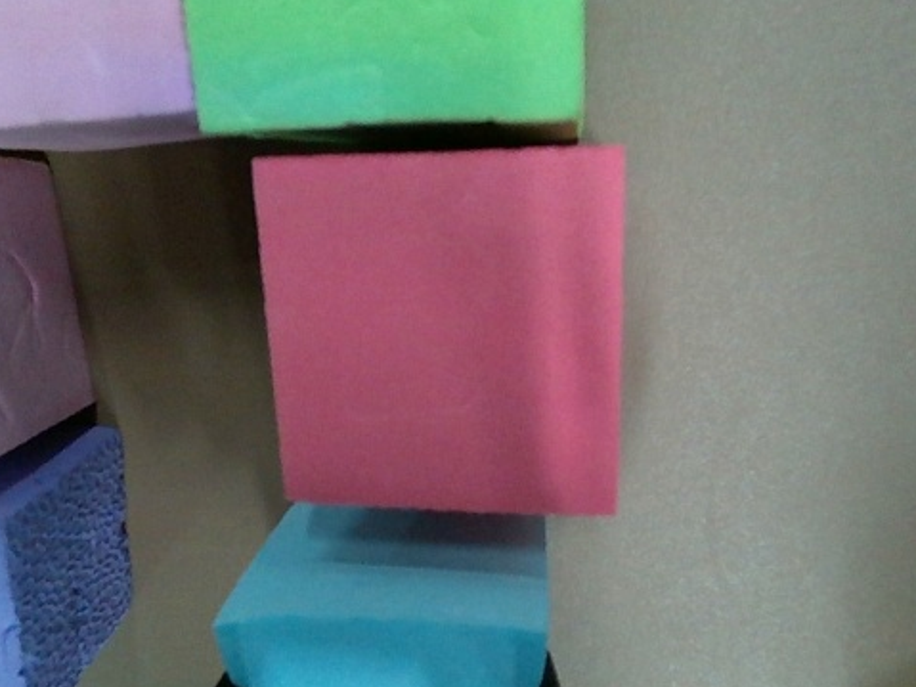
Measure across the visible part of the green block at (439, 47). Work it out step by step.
Actual span ≈ 5.8 cm
Edges: (190, 47), (582, 47)
Span in pixels = 582 − 190 = 392 px
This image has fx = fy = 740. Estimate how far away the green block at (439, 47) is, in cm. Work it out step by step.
Distance from the camera = focal length × actual span / span in pixels = 740 × 5.8 / 392 = 10.9 cm
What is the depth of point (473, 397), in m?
0.12
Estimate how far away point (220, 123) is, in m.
0.11
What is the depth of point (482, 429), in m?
0.12
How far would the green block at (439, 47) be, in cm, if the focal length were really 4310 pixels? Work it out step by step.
Distance from the camera = focal length × actual span / span in pixels = 4310 × 5.8 / 392 = 63.8 cm
